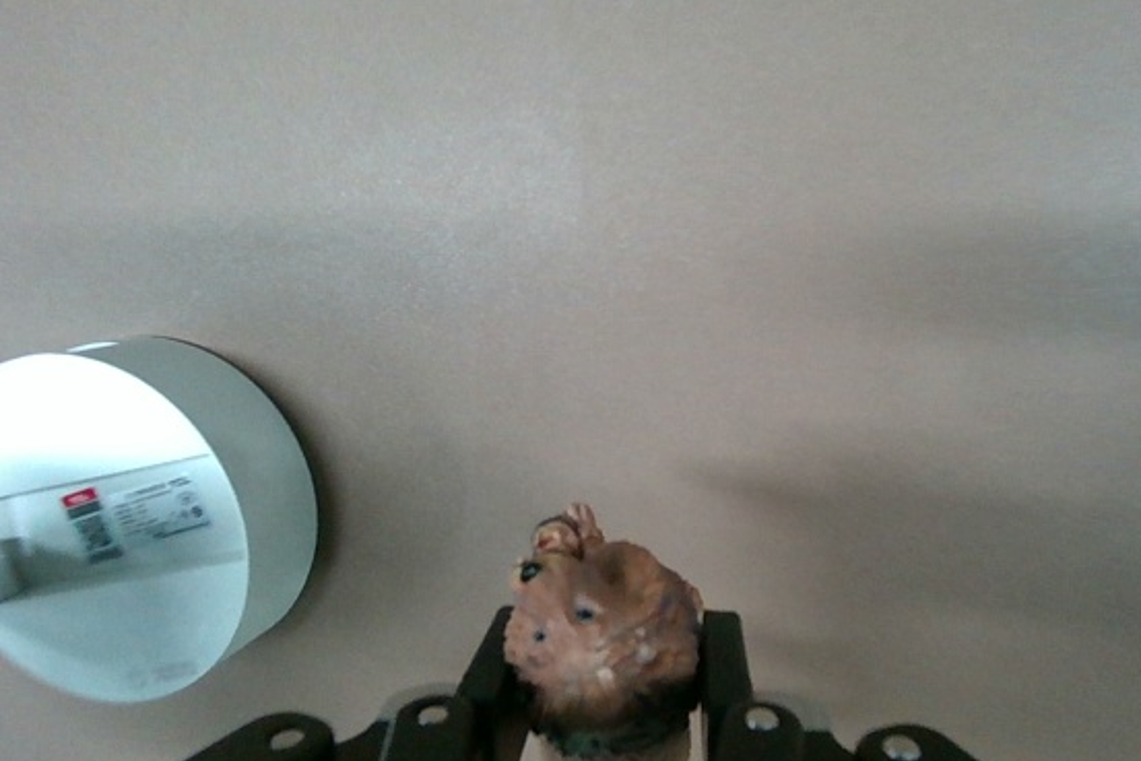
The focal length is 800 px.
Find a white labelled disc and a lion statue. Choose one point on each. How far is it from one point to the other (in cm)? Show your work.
White labelled disc: pixel (124, 522), depth ≈ 26.2 cm
Lion statue: pixel (601, 636), depth ≈ 12.8 cm
Offset in the image plane ≈ 16.8 cm
Depth offset = 26.2 - 12.8 = 13.4 cm
Distance = √(offset in the image plane² + depth offset²) = √(16.8² + 13.4²) = 21.5 cm
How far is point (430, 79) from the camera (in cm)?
24.1
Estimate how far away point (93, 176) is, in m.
0.266
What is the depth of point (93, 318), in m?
0.276
